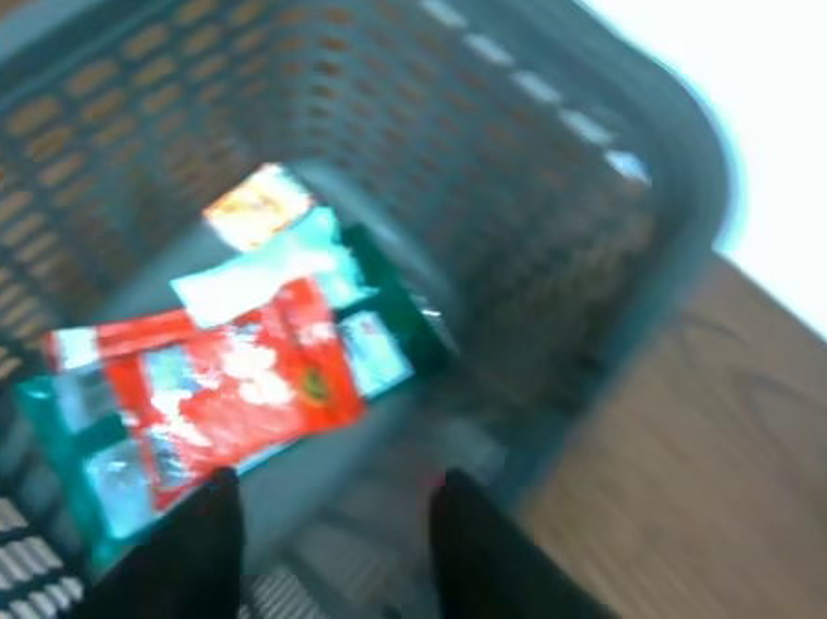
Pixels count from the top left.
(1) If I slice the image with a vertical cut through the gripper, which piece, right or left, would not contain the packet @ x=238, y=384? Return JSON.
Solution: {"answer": "right"}
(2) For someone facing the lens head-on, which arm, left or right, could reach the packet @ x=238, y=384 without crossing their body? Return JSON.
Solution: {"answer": "right"}
